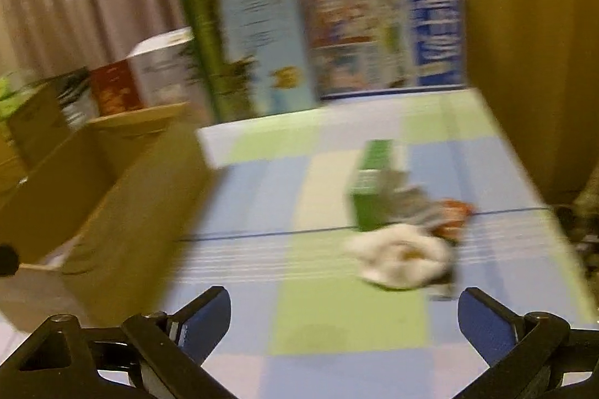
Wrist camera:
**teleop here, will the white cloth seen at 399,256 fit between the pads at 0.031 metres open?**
No.

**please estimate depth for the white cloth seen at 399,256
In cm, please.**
39.3 centimetres.

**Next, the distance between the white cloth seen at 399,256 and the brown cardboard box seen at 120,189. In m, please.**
0.299 metres.

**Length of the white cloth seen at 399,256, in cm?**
9.2 centimetres.

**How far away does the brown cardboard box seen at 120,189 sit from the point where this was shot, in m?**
0.394 metres.

